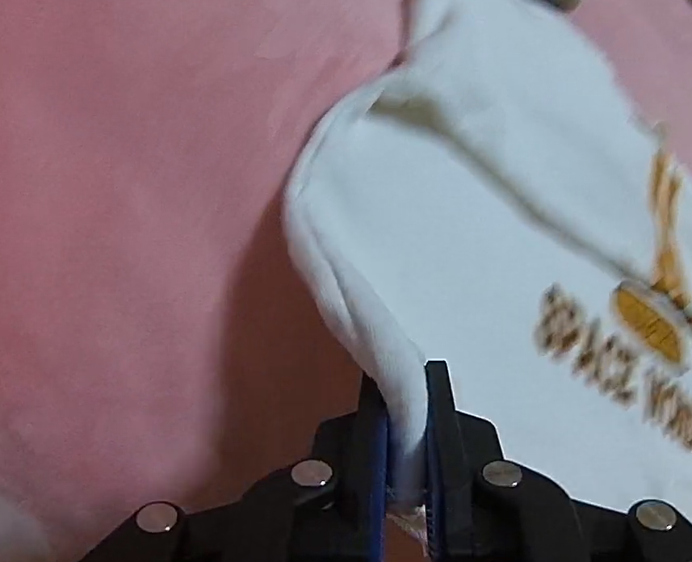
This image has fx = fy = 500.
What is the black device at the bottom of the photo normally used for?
It is normally used for grasping and holding objects.
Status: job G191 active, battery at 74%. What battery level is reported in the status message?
74%
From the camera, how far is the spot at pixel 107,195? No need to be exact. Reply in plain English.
The camera is 6 in from the spot at pixel 107,195.
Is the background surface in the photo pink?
Yes, the background surface is pink.
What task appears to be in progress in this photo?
A gripper appears to be handling a white piece of fabric by its edge, perhaps to fold or move it.
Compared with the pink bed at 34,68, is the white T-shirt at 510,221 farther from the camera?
Yes
